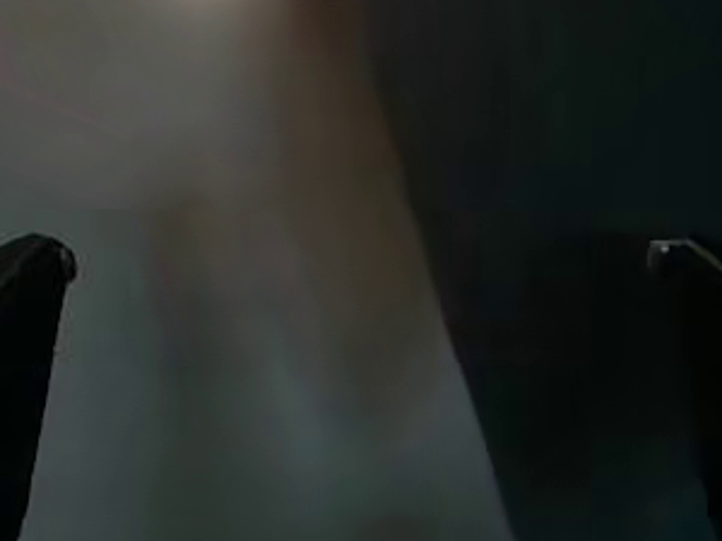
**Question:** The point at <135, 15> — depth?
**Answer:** 85.6 centimetres.

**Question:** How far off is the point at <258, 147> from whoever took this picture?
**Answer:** 82.0 centimetres.

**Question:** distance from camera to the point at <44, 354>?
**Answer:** 10.3 centimetres.

